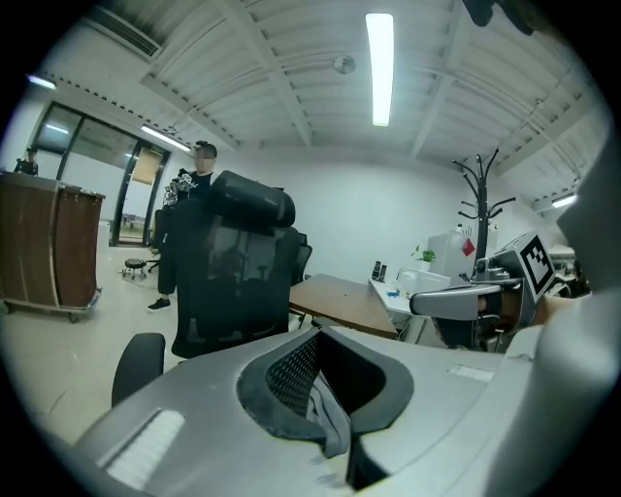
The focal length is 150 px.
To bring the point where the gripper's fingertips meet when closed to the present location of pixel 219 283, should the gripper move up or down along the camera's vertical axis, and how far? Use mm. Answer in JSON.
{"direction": "down", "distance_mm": 49}

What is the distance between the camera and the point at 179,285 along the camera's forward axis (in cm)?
32.5

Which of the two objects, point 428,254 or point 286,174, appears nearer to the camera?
point 428,254

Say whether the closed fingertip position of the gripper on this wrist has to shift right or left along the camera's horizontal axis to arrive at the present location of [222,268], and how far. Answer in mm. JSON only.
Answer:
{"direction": "left", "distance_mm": 297}

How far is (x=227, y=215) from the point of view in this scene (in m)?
0.44

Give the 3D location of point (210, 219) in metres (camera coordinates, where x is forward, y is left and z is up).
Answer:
(0.398, 0.321, 0.100)

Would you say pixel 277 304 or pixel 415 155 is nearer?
pixel 277 304

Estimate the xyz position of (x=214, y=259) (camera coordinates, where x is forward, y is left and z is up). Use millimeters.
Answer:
(409, 306, -25)

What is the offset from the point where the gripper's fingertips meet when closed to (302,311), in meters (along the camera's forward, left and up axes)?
(0.516, 0.054, -0.212)

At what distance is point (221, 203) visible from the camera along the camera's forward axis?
40.6 cm

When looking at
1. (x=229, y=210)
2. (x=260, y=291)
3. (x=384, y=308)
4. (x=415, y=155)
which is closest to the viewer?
(x=229, y=210)

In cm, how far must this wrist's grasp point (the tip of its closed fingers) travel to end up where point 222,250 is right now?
44.0

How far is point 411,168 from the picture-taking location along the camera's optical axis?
169.0cm

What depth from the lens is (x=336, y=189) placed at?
1.98 metres

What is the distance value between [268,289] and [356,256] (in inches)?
60.69

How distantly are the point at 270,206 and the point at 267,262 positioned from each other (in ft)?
0.71

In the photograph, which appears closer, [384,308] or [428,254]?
[384,308]

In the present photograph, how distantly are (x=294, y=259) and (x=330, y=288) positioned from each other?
51.9 centimetres

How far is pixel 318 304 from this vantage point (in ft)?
2.31

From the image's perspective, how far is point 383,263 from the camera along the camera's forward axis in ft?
5.87

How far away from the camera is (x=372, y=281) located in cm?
159.6

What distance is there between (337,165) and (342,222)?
89.6 cm

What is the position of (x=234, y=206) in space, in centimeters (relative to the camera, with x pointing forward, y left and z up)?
(43.8, 25.8, 15.0)

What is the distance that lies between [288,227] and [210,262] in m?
0.33

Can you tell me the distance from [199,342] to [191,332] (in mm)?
47

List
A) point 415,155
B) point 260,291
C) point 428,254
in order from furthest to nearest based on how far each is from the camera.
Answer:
point 415,155
point 428,254
point 260,291

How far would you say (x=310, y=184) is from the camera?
2.09 m
